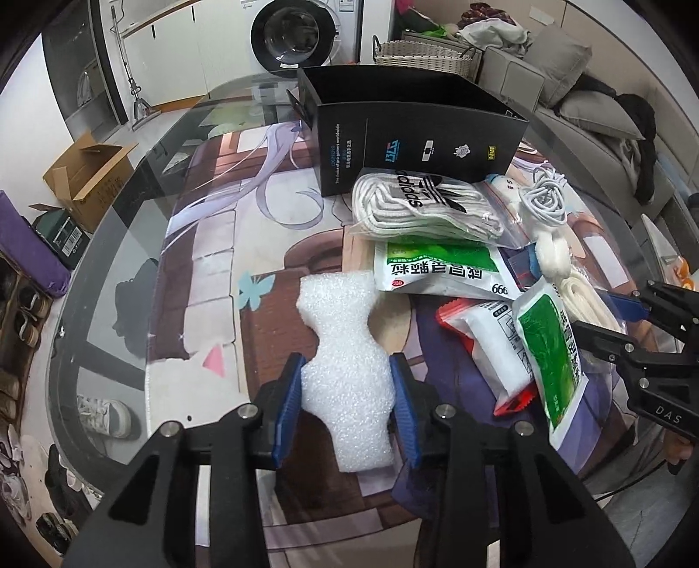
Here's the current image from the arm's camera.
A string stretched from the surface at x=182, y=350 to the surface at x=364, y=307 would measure 0.103 meters.
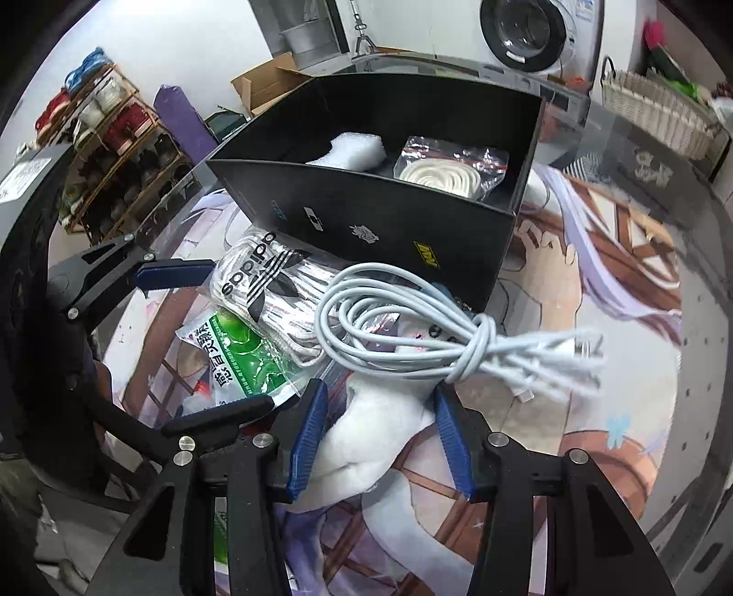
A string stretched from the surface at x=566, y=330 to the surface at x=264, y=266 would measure 0.162 meters.
